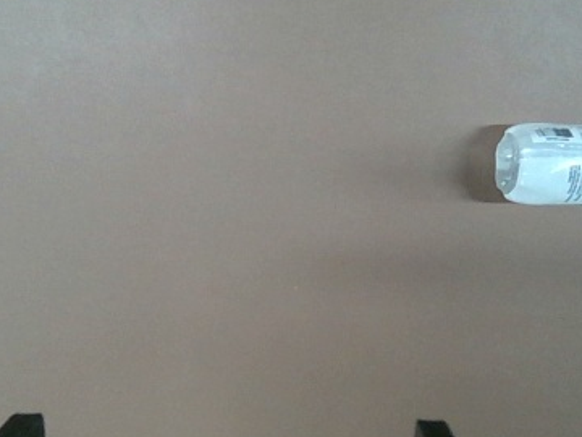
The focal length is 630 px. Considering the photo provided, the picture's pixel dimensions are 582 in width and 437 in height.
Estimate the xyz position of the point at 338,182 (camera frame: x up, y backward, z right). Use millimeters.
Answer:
(36, -625, 47)

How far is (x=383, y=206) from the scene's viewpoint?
63.3cm

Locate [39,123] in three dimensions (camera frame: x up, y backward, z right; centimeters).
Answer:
(9.2, -59.7, -24.4)

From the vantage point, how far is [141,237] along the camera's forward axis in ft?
2.05

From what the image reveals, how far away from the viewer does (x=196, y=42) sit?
590 millimetres

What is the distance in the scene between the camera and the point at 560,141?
0.56 m

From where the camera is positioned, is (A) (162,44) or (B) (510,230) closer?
(A) (162,44)

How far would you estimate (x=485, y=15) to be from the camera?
0.60 metres

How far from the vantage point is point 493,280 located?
25.81 inches

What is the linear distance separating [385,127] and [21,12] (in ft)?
1.19

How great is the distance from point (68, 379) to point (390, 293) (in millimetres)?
350

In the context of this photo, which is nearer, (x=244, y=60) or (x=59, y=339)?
(x=244, y=60)

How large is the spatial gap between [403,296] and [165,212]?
258 mm

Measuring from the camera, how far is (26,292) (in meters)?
0.63

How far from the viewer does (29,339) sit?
2.107 ft

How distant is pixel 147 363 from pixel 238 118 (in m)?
0.27

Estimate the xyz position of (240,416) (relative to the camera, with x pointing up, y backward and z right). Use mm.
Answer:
(-213, -672, -55)

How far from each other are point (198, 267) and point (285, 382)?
15.6cm

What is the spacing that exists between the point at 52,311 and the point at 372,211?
1.127 ft

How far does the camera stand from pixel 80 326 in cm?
64.2
